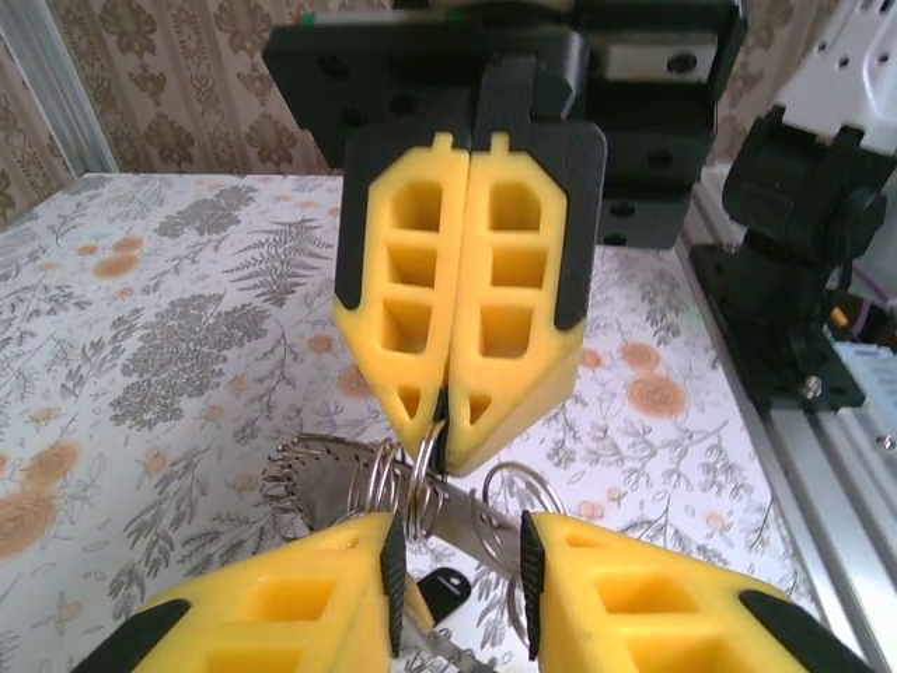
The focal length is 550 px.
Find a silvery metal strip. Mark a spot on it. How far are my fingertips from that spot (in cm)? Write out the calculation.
Where the fingertips would meet: pixel (463, 537), depth ≈ 9.4 cm
Silvery metal strip: pixel (30, 31), depth ≈ 63.1 cm
Forward = object depth - fingertip depth = 63.1 - 9.4 = 53.7 cm
Right of the fingertips ≈ -49.4 cm
Down from the fingertips ≈ -39.0 cm
Straight-line distance = sqrt(forward^2 + right^2 + down^2) = sqrt(53.7^2 + (-49.4)^2 + (-39.0)^2) = 82.7 cm
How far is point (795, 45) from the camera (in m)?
0.577
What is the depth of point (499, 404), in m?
0.103
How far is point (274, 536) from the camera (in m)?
0.298
